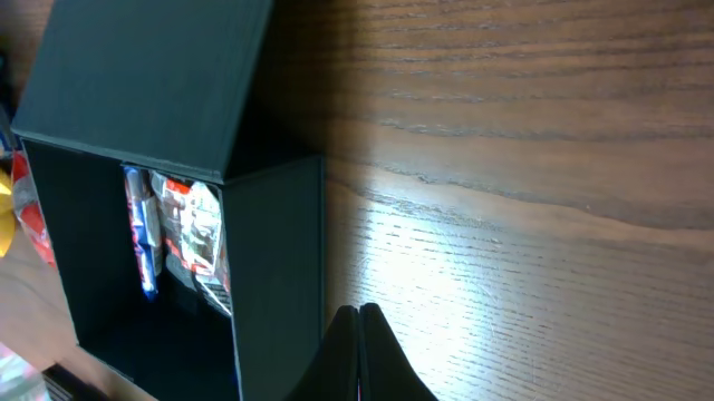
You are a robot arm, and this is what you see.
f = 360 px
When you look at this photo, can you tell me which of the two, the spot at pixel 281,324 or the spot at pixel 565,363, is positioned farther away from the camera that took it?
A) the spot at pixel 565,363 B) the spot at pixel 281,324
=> B
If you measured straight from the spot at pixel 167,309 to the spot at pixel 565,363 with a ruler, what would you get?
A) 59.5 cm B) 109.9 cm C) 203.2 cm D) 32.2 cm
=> D
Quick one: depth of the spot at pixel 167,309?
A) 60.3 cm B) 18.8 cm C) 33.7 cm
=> C
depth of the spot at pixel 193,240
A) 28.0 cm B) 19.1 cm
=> A
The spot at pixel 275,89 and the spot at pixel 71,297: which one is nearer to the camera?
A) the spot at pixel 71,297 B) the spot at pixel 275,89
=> B
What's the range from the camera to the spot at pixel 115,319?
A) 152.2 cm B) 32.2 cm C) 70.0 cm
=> B
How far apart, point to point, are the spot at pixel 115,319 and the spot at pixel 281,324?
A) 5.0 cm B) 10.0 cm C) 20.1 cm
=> C
